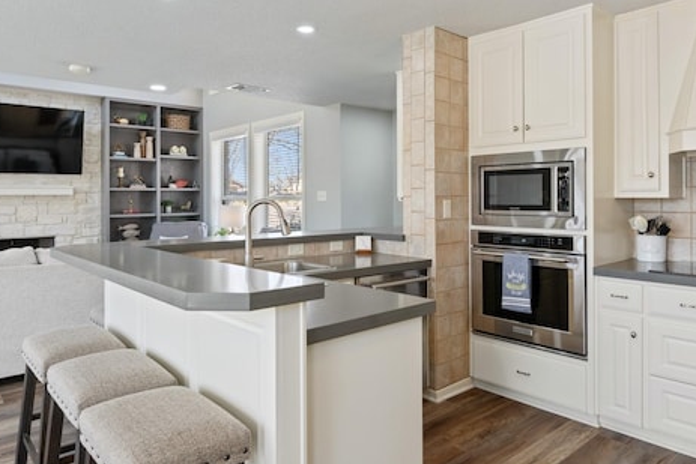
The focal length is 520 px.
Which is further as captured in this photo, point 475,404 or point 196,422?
point 475,404

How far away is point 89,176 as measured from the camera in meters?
6.90

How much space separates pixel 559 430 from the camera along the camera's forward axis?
284 centimetres

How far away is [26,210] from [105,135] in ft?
4.48

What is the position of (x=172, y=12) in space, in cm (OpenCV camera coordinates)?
(-98, -122, 286)

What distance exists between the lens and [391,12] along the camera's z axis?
9.53 feet

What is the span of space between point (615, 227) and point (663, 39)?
3.41 feet

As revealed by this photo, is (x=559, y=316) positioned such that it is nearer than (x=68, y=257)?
No

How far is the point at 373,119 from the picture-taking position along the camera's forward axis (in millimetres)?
6028

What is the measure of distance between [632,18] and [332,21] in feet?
5.47

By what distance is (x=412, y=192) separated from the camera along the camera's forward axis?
3.34 metres

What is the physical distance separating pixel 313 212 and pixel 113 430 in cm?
491

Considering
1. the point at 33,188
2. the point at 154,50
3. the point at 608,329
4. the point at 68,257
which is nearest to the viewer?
the point at 68,257

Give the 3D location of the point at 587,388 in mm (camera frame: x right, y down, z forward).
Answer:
(1309, 856, 2901)

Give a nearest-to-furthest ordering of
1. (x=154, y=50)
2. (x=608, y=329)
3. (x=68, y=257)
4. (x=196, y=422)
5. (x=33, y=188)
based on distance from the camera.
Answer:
(x=196, y=422) < (x=68, y=257) < (x=608, y=329) < (x=154, y=50) < (x=33, y=188)

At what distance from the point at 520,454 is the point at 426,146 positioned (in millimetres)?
1776

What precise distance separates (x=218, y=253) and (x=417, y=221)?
1252 mm

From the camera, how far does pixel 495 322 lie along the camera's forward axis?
330cm

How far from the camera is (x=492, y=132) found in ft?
10.7

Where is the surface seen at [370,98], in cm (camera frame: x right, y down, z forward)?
(23, -137, 533)

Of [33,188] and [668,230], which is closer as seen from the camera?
[668,230]

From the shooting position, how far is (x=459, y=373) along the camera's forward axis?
3381mm

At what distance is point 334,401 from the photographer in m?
1.48
